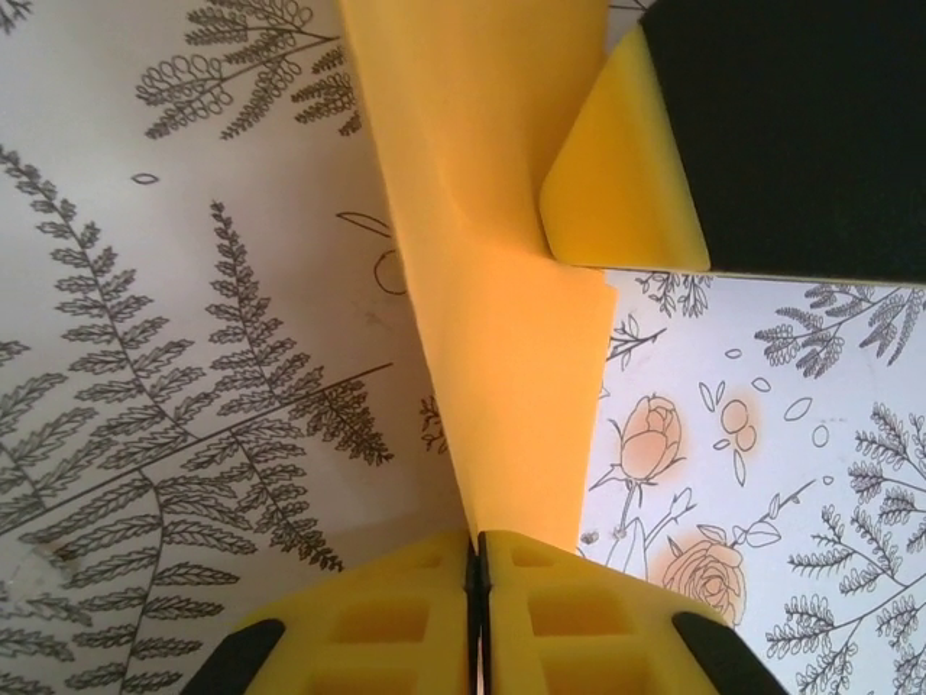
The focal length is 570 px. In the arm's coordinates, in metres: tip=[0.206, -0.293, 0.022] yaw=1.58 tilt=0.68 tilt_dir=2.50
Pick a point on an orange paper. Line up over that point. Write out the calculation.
Orange paper: at (473, 87)
Going straight down, the gripper lands at: (456, 542)
Error right in the picture ≈ 0.003 m
Error up in the picture ≈ 0.084 m
Picture right, in the arm's axes = (cos(yaw), sin(yaw)) = (cos(1.58), sin(1.58)) = (-0.009, 1.000)
Picture up, in the arm's axes = (-sin(yaw), cos(yaw)) = (-1.000, -0.009)
Move = error right × picture right + error up × picture up = 0.003 × (-0.009, 1.000) + 0.084 × (-1.000, -0.009) = (-0.084, 0.002) m
Target = tip + move = (0.206, -0.293) + (-0.084, 0.002) = (0.122, -0.291) m
Length of the move = √((-0.084)² + 0.002²) = 0.084 m
Lined up already (within 0.02 m)? 0.084 ≥ 0.02, so no
